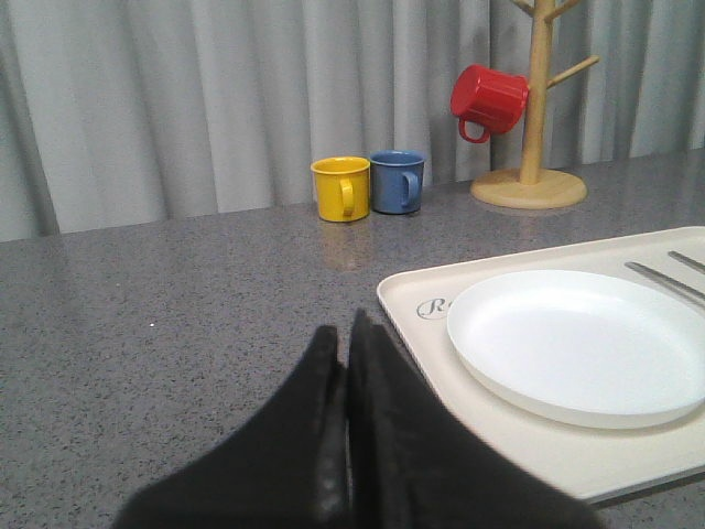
Operator: How far from the camera would you say the spot at pixel (252, 144) is? Give it in mm.
Robot: The spot at pixel (252, 144) sits about 730 mm away.
Operator: Which sits closer to the camera, the spot at pixel (567, 474) or the spot at pixel (45, 166), in this frame?
Robot: Closer: the spot at pixel (567, 474)
Operator: How far does the spot at pixel (126, 345) lie from the point of view of this shot? Give it in mm.
Robot: Its depth is about 450 mm.
Operator: Which object, the spot at pixel (310, 202) or the spot at pixel (97, 20), has more distance to the camera?
Robot: The spot at pixel (310, 202) is the farther one.
Operator: How far does the spot at pixel (192, 238) lie from the point of view of this shot? Give it in mm.
Robot: I'd say 671 mm.
